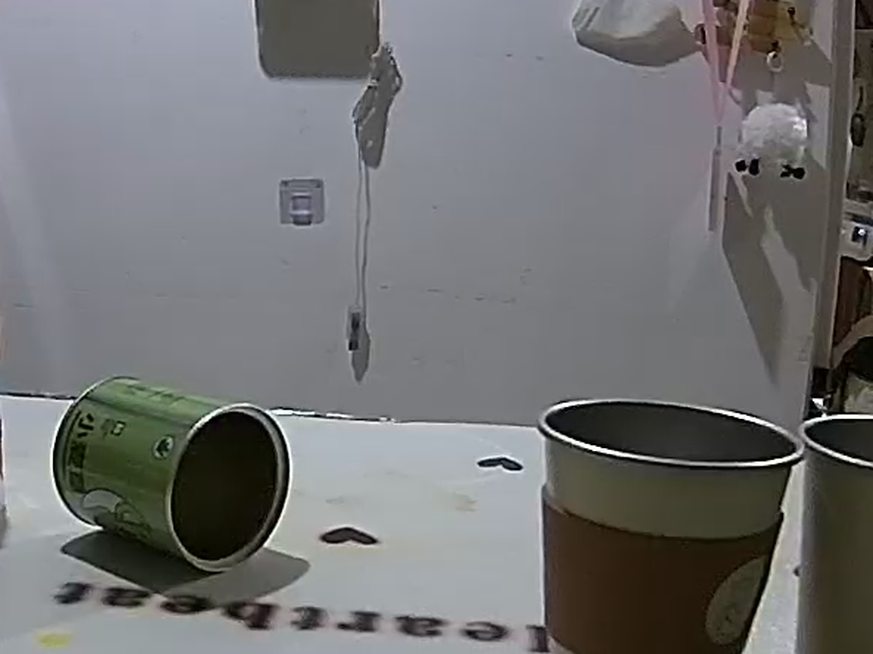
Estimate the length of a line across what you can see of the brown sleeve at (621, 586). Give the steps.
Physical span ≈ 6.5 cm
Edges: (545, 578), (757, 603)
Apparent span = √((757 − 545)² + (603 − 578)²) = 213 px
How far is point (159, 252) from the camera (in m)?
1.366
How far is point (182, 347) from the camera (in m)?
1.390
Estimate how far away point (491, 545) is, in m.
0.526
